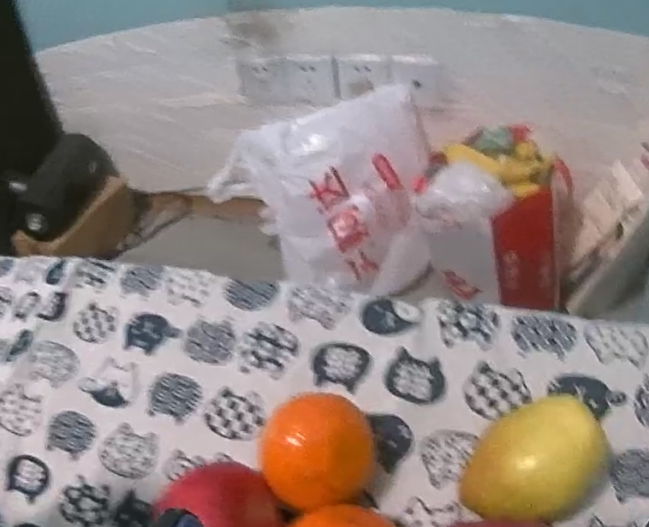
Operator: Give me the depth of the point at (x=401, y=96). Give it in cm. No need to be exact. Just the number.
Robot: 77
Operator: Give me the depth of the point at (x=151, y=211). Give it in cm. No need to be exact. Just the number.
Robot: 115
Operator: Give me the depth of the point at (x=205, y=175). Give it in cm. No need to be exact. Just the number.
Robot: 106
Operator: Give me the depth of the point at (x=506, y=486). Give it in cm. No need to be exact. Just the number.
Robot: 22
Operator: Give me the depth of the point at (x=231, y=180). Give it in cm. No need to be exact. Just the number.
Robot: 83
